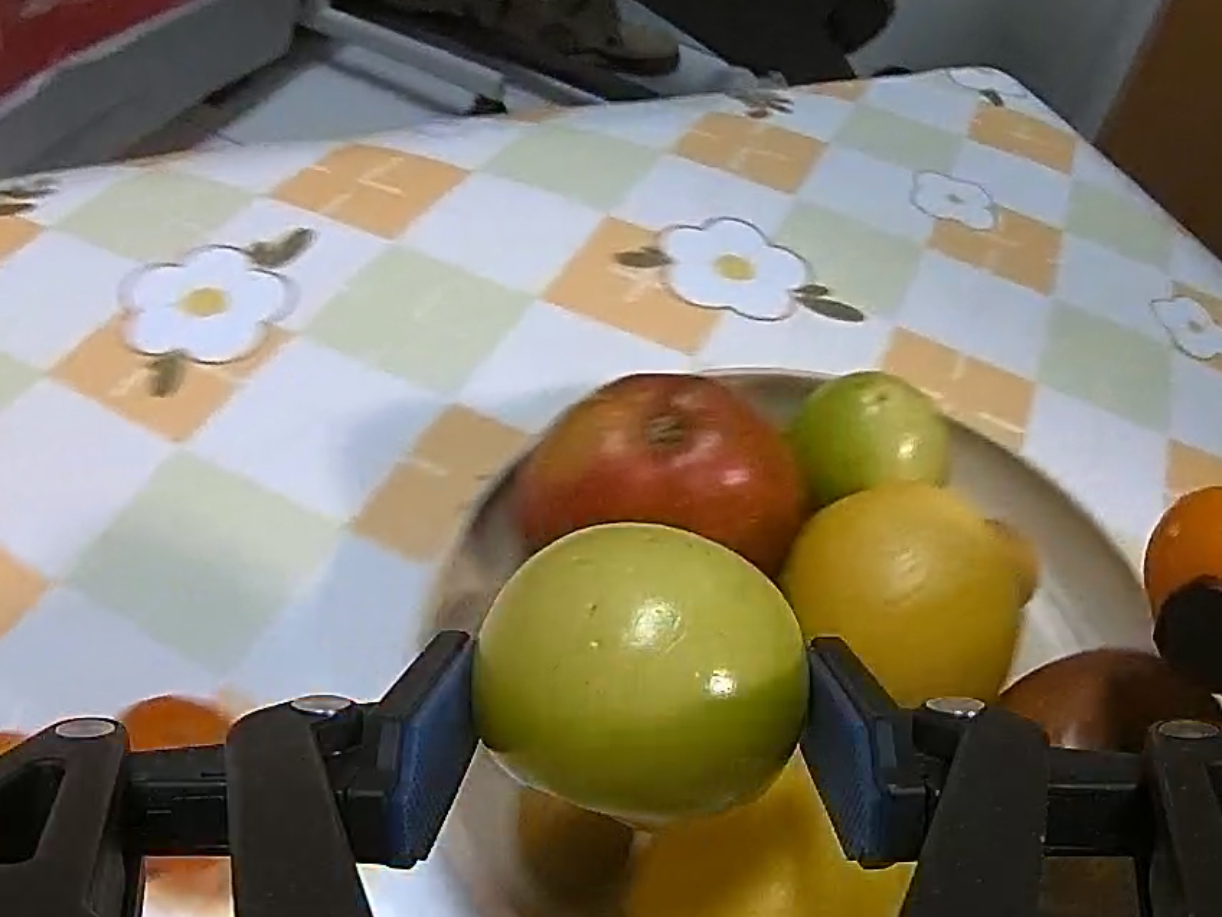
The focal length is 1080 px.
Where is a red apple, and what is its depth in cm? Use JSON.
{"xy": [656, 462], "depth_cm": 23.3}
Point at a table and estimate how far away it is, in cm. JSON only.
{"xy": [7, 411], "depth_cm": 28.0}
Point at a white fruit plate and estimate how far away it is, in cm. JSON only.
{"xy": [1072, 524], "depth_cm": 29.0}
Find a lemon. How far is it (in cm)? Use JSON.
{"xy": [908, 590], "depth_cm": 22.4}
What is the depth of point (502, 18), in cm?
134.7
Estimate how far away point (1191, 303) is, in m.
0.426
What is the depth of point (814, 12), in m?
1.124
